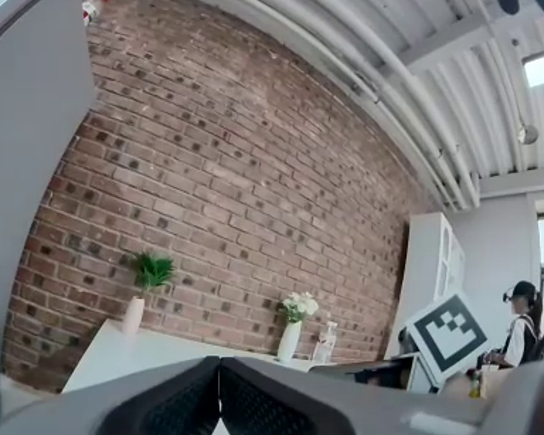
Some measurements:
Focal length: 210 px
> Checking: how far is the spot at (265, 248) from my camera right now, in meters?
Somewhere near 0.964 meters.
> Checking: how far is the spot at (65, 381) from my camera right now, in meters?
Somewhere near 0.397 meters.
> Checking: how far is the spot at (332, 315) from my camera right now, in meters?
Somewhere near 1.160 meters.
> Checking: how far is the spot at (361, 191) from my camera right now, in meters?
Somewhere near 1.457 meters.
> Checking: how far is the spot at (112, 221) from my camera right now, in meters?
Somewhere near 0.622 meters.
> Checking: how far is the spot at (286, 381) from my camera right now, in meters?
Somewhere near 0.072 meters.
